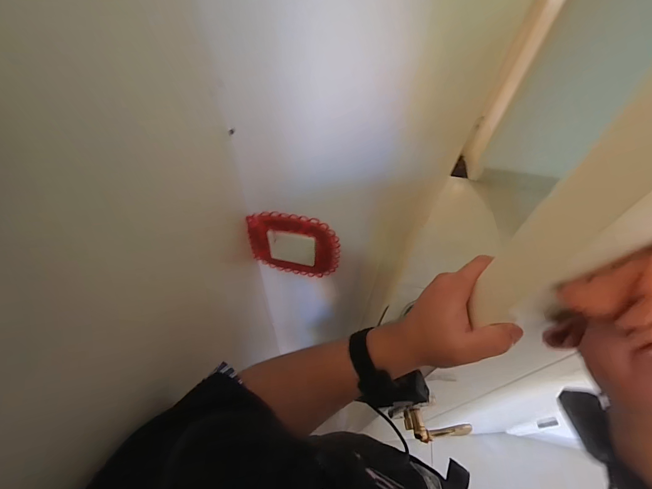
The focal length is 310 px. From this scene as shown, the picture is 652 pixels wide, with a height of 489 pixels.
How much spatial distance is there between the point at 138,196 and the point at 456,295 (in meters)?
0.395

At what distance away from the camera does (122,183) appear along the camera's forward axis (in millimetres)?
374

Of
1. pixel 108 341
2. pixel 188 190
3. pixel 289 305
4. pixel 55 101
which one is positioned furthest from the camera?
pixel 289 305

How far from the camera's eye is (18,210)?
19.2cm

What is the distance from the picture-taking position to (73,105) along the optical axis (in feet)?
1.177

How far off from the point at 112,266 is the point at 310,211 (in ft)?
0.953

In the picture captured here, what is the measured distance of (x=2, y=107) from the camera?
273mm

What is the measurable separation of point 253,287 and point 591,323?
535 mm

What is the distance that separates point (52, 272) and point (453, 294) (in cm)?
30.9

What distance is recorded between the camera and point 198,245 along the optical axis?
49.7 cm

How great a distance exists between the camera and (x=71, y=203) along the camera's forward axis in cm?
26.7

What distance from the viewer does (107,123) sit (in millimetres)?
397

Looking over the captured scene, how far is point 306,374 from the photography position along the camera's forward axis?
35.3cm

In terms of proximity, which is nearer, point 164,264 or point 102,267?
point 102,267

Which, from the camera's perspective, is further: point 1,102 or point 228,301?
point 228,301

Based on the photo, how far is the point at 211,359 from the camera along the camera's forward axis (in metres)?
0.474

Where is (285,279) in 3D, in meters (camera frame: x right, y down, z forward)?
(-0.094, 0.082, 0.713)

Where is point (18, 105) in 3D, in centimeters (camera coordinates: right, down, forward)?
(-29.6, -13.3, 29.4)

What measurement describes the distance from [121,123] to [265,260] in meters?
0.316

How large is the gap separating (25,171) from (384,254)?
1.451 ft

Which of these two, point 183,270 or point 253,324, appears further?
point 253,324

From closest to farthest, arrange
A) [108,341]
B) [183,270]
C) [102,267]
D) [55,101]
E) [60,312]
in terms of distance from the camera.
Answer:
[60,312] → [108,341] → [102,267] → [55,101] → [183,270]

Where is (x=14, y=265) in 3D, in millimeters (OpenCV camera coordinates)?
(-141, 9, 138)
